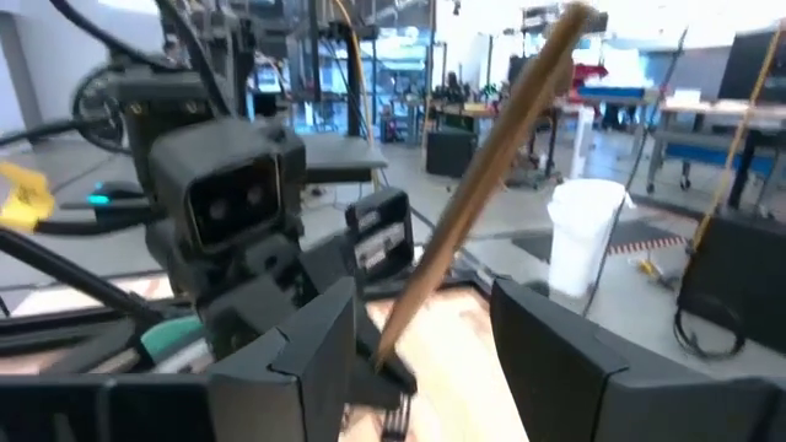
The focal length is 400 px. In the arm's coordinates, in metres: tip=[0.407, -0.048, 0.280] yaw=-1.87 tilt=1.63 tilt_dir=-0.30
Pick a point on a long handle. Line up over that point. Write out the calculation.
Long handle: at (435, 258)
Where the gripper would land: (429, 290)
Offset right in the image ≈ 0.000 m
Offset up in the image ≈ -0.006 m (measured parallel to the ground, though from here the point appears above the landing spot)
Image right, in the arm's axes = (cos(yaw), sin(yaw)) = (cos(-1.87), sin(-1.87)) = (-0.295, -0.956)
Image up, in the arm's axes = (-sin(yaw), cos(yaw)) = (0.956, -0.295)
Move = offset right × image right + offset up × image up = 0.000 × (-0.295, -0.956) + (-0.006) × (0.956, -0.295) = (-0.006, 0.002) m
Goal = tip + move = (0.407, -0.048) + (-0.006, 0.002) = (0.401, -0.046) m
Length of the move = √((-0.006)² + 0.002²) = 0.006 m
Lined up before moving (within 0.02 m)? 0.006 < 0.02, so yes
